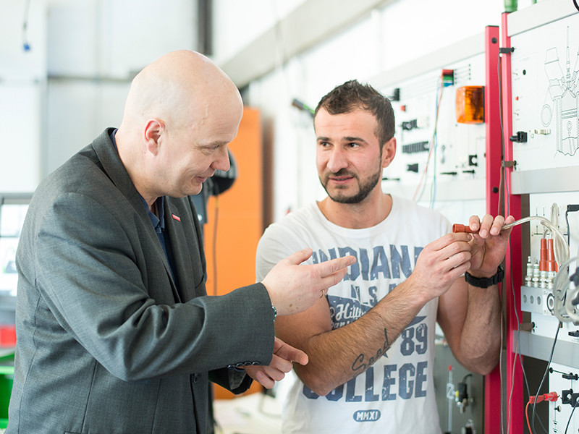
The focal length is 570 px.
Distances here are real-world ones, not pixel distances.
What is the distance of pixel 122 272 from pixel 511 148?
1.14 metres

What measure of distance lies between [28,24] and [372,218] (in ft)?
12.7

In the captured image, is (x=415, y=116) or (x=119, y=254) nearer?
(x=119, y=254)

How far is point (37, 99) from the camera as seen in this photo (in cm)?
458

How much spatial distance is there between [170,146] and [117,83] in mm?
4773

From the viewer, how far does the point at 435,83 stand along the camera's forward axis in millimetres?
2059

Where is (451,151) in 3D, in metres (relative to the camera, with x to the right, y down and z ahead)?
(0.57, -0.23, 2.01)

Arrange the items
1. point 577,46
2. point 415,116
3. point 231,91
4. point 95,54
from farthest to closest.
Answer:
point 95,54, point 415,116, point 577,46, point 231,91

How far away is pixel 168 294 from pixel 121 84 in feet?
15.7

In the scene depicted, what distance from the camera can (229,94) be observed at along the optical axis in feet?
3.74

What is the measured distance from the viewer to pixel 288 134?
171 inches

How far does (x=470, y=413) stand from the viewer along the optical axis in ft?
6.22

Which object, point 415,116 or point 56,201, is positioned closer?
point 56,201

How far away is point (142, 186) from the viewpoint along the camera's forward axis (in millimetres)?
1206

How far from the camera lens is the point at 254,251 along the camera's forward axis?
15.0 ft

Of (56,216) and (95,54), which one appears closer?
(56,216)

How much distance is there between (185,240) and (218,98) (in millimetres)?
422

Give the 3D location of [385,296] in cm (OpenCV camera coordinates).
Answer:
(26, 22, 154)

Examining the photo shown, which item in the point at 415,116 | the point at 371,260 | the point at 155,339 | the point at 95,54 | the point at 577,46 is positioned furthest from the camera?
the point at 95,54

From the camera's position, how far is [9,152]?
15.0 ft

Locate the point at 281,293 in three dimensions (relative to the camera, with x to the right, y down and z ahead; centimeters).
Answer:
(-1, 15, 109)

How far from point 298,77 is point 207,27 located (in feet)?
7.46

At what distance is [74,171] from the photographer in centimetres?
110
